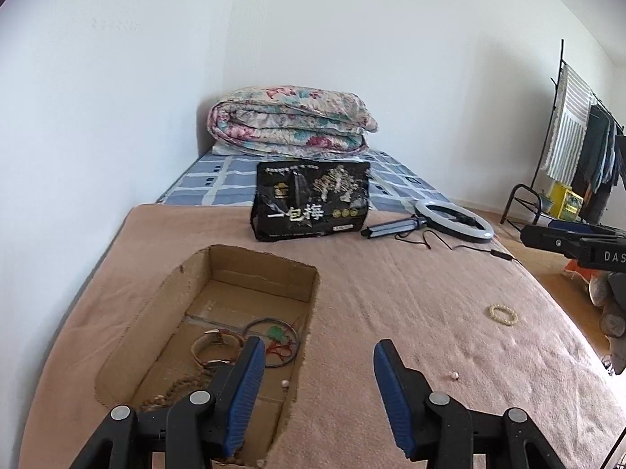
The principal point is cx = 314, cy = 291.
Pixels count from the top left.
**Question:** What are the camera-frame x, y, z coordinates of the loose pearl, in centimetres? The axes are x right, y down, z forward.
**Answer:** (17.6, 12.9, 30.8)

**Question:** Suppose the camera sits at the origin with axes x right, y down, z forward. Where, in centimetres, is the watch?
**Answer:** (-11.9, 8.6, 30.0)

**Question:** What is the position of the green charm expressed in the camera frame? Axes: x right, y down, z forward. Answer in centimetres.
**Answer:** (-5.0, 7.4, 33.1)

